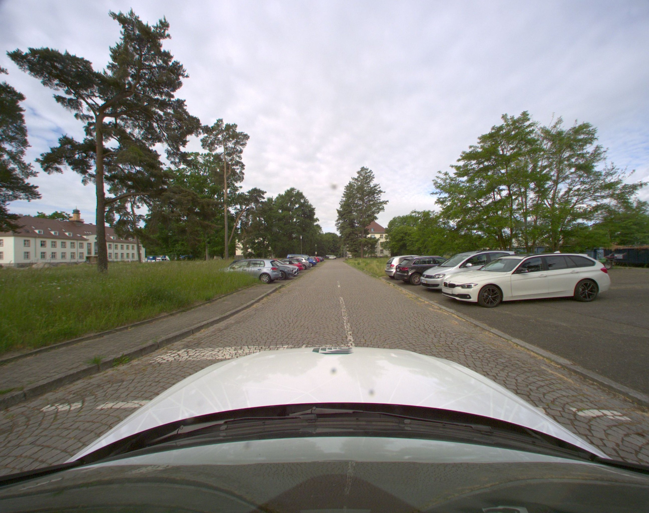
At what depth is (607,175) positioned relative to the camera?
608 inches

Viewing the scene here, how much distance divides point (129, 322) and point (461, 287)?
8.69 meters

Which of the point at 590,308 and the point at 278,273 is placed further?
the point at 278,273

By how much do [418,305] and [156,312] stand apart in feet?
24.2

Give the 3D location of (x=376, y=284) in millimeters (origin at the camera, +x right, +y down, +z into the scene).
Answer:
(2641, 1605, 13455)

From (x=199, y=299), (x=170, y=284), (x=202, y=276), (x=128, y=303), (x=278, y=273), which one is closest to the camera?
(x=128, y=303)

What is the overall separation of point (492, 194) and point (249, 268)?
17.5 m

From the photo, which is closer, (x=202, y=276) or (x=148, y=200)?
(x=202, y=276)

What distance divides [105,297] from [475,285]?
31.3ft

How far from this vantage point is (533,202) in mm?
16499

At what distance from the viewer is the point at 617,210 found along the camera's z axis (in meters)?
13.9

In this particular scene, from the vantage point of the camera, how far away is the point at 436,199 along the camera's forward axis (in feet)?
58.7

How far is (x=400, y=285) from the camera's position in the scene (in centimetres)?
1276

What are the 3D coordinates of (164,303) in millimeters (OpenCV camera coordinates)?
(-4516, 1314, 6669)

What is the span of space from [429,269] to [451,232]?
7.58m

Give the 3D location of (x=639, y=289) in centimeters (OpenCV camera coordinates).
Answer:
(1053, 115, 824)

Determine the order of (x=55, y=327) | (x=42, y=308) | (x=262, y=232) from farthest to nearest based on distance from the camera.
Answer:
(x=262, y=232) > (x=42, y=308) > (x=55, y=327)

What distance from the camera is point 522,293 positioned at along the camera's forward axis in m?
6.98

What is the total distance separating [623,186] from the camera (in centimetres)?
1421

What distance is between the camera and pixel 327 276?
1932 cm

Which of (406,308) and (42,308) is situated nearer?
(42,308)

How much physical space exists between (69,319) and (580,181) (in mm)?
23573

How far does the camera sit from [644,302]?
21.3 ft
